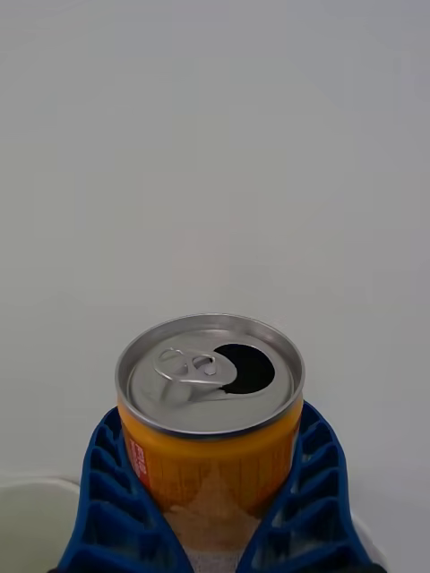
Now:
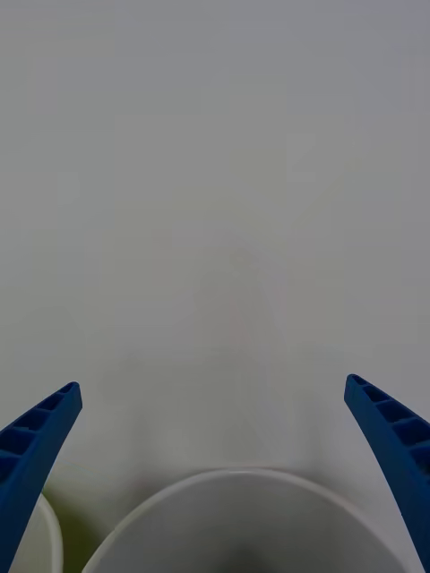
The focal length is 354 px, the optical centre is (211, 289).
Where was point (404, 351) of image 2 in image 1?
[366, 371]
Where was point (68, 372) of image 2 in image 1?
[102, 394]
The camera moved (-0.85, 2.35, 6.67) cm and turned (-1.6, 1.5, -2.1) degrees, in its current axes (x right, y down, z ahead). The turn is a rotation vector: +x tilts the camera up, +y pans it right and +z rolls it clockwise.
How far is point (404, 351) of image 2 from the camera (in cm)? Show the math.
Same point in image 1: (366, 371)
Lens distortion: small
With the camera's turn undone = (366, 371) rotated by (1.6, -1.5, 2.1) degrees = (351, 365)
Disparity in x = 351 - 404 = -53 px
Pixels from centre = 351 - 211 = 140 px
Depth = (focal length · move right - pixels from centre · move ahead) / disparity = (354 · (-0.85) - 140 · 6.67) / (-53) = (-300.9 - 933.8) / (-53) = -1234.7 / (-53) = 23.3 cm
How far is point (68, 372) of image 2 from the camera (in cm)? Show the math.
Same point in image 1: (102, 394)
Lens distortion: small
With the camera's turn undone = (102, 394) rotated by (1.6, -1.5, 2.1) degrees = (89, 380)
Disparity in x = 89 - 68 = 21 px
Pixels from centre = 89 - 211 = -122 px
Depth = (focal length · move right - pixels from centre · move ahead) / disparity = (354 · (-0.85) - (-122) · 6.67) / 21 = (-300.9 - (-813.74)) / 21 = 512.84 / 21 = 24.4 cm
